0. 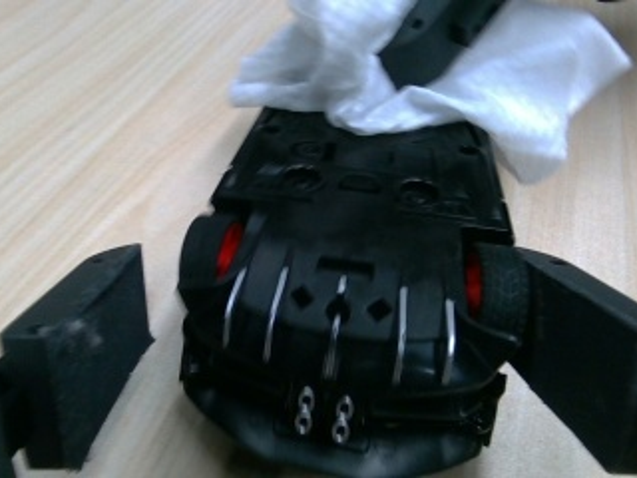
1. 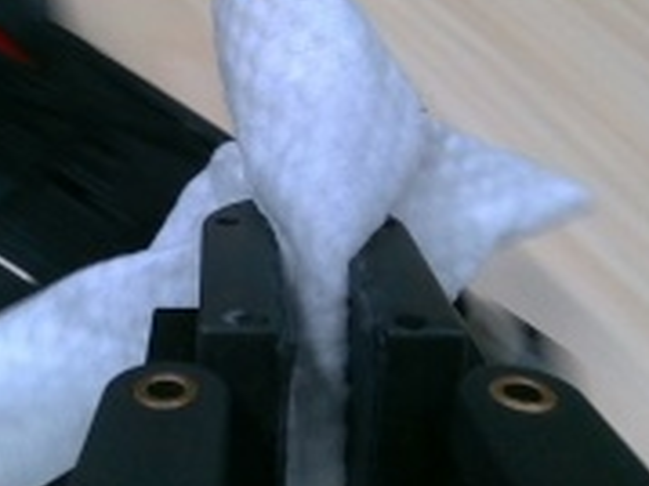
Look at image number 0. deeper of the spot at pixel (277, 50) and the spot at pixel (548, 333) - The spot at pixel (277, 50).
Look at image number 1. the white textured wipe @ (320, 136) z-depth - 8.9 centimetres.
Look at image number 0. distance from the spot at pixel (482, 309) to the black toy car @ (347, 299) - 2.3 centimetres.
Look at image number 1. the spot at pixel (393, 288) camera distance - 8.2 centimetres.
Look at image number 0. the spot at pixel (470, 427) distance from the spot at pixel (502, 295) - 2.3 centimetres.
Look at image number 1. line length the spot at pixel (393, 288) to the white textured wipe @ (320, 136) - 2.0 centimetres.
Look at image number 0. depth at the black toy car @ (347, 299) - 7.1 centimetres.
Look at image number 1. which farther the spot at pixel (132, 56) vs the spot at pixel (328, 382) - The spot at pixel (132, 56).
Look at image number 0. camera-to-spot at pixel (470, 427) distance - 7.7 centimetres.
